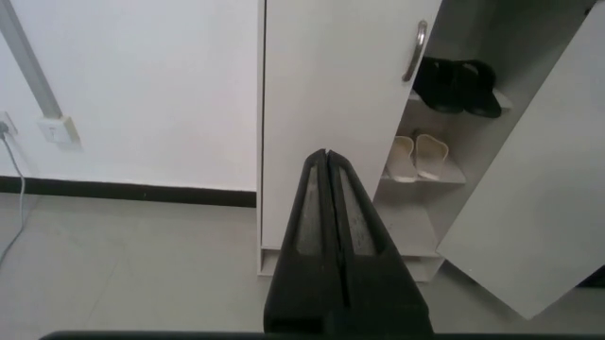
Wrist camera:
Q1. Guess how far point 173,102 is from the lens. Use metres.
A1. 0.784 m

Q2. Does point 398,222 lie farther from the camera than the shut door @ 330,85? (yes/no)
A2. yes

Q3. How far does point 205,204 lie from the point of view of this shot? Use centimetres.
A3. 100.1 cm

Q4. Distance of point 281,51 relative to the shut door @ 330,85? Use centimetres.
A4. 9.2 cm

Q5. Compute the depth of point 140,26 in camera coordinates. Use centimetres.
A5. 67.3 cm

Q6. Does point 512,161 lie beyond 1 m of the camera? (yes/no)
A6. no

